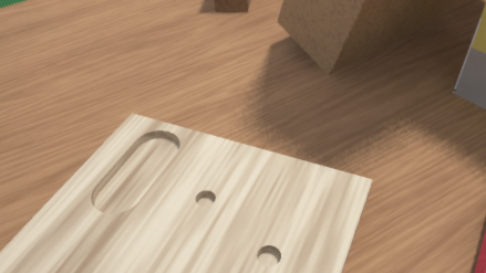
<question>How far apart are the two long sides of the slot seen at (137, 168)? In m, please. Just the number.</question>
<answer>0.02</answer>
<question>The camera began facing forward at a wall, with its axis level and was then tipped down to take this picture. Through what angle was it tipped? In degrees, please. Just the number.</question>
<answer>42</answer>
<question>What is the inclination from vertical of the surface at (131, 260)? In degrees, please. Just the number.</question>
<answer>90</answer>
